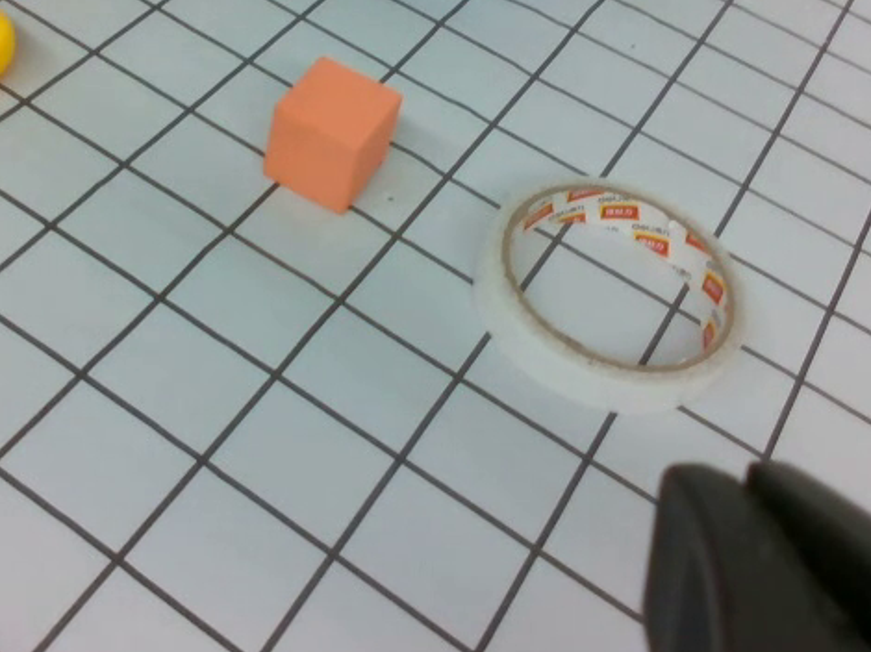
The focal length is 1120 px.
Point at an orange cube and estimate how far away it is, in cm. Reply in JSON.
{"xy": [336, 119], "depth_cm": 40.0}
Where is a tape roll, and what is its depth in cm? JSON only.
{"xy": [538, 349], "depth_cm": 38.2}
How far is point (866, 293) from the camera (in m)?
0.44
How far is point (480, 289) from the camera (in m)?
0.40
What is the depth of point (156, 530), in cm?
33.5
